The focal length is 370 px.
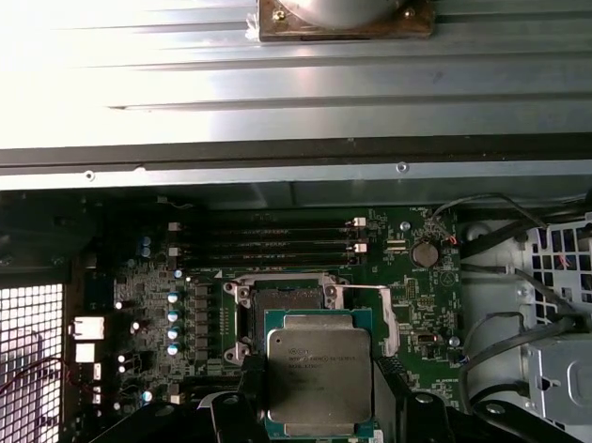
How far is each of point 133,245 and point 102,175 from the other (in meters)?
0.160

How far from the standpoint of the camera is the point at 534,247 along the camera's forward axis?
30.5 centimetres

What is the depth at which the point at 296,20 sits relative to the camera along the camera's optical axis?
340mm

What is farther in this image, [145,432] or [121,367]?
[121,367]

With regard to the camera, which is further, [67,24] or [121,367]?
[67,24]

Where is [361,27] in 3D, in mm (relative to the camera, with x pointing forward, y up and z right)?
(336, 176, 59)

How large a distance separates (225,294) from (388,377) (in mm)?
198

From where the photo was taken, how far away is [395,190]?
245 millimetres

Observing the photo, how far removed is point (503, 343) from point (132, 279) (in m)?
0.284

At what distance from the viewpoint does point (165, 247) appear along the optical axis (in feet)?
1.017

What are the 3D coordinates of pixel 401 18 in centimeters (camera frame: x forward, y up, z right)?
(33.5, 18.4, 9.5)

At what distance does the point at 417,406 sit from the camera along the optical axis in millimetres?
102

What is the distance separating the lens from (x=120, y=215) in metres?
0.313

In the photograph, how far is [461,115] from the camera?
33.1 cm

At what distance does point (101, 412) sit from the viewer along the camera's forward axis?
0.946 feet

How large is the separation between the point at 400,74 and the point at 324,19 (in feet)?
0.276

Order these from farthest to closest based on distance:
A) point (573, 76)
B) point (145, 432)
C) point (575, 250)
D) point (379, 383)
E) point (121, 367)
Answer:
point (573, 76) > point (121, 367) > point (575, 250) > point (379, 383) > point (145, 432)

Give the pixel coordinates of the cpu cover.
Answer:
[392,320]
